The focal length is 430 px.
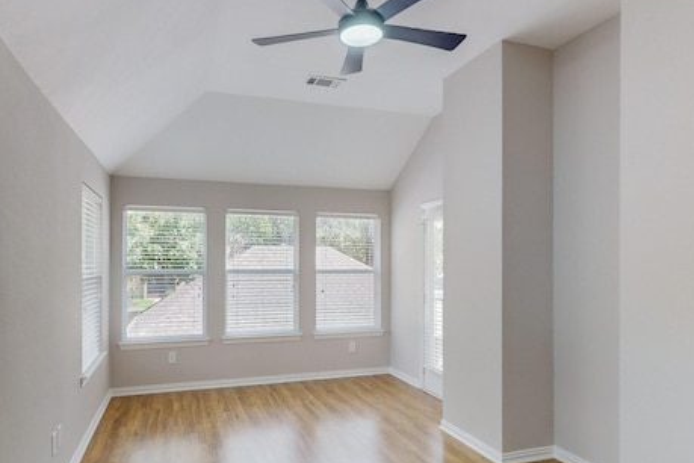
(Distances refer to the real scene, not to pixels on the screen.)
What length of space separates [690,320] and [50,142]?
3395 millimetres

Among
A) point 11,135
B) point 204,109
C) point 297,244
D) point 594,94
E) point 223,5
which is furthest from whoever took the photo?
point 297,244

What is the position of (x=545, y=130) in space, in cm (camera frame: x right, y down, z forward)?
(143, -72, 341)

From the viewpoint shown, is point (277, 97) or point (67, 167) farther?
point (277, 97)

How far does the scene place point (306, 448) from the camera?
323 centimetres

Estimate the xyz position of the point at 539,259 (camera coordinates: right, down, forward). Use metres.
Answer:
(1.38, 0.22, 3.33)

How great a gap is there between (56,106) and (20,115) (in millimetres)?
560

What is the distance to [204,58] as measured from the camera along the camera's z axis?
330 centimetres

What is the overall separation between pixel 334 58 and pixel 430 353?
125 inches

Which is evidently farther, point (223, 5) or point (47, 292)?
point (223, 5)

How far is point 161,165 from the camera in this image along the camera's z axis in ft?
14.9

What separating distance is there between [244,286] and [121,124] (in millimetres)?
2311

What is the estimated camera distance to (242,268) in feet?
16.5

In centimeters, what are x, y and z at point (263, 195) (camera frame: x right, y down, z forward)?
(-101, -41, 513)

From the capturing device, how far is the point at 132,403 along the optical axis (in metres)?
4.11

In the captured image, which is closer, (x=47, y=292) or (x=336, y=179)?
(x=47, y=292)

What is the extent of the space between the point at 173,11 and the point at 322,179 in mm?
3033

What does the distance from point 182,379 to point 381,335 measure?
2.51m

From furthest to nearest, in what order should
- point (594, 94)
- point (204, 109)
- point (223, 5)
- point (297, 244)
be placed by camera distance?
point (297, 244), point (204, 109), point (594, 94), point (223, 5)

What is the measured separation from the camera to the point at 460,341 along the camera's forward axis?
11.7 feet

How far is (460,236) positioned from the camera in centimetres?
364

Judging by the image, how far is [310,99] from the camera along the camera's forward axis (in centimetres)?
432

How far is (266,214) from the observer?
516cm
